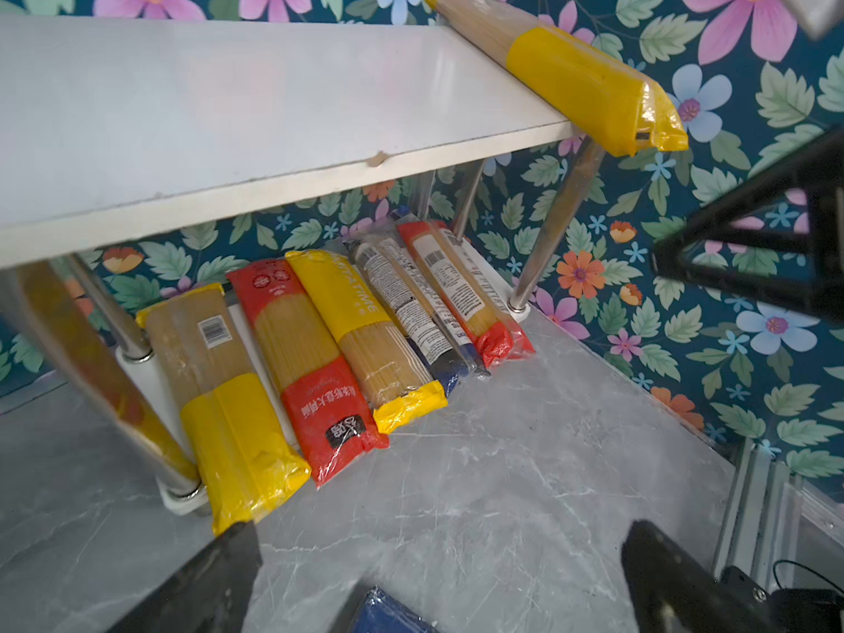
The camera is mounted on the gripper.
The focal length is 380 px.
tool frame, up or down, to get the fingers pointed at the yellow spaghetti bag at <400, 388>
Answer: Down
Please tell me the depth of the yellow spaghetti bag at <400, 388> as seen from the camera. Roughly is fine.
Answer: About 42 cm
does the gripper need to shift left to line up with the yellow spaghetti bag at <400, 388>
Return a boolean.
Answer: True
